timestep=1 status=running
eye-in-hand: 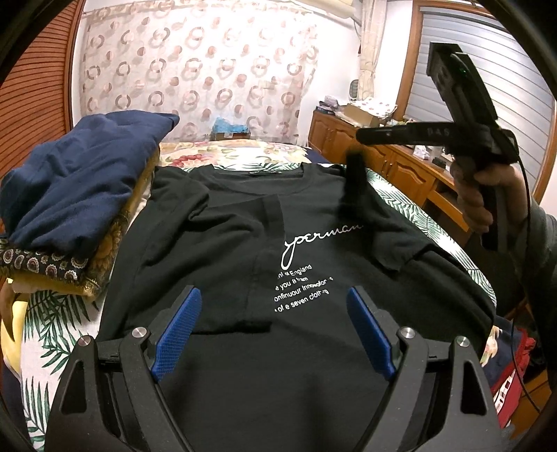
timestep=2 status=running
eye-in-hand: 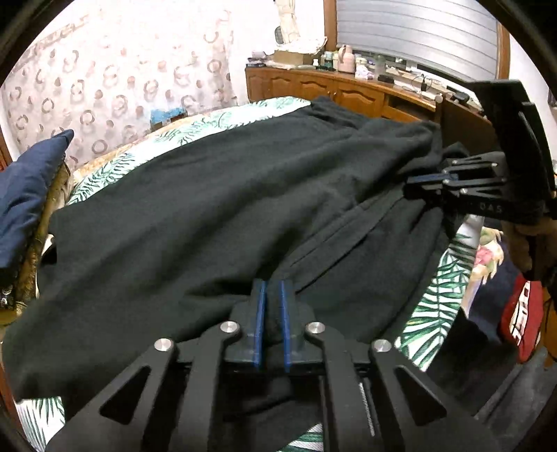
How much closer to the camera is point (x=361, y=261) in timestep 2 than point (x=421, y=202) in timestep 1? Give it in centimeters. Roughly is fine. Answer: 104
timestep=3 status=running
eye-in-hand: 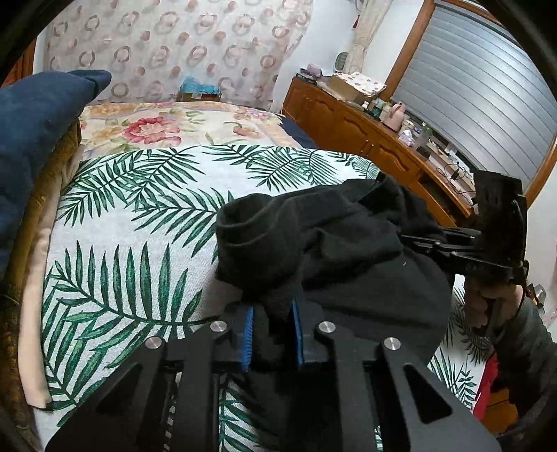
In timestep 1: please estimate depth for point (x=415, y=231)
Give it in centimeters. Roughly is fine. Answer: 30
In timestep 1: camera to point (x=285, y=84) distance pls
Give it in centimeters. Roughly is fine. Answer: 178
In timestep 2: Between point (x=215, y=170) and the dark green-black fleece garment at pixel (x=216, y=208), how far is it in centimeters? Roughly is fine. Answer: 10
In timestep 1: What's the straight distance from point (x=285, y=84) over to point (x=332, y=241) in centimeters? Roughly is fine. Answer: 214
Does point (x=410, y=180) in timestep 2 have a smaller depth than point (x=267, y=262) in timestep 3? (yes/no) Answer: No
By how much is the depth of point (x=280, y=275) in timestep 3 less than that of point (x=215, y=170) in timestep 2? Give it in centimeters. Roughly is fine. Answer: 14
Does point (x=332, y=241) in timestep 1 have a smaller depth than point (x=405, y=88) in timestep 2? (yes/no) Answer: Yes
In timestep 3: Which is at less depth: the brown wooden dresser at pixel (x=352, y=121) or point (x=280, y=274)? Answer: point (x=280, y=274)
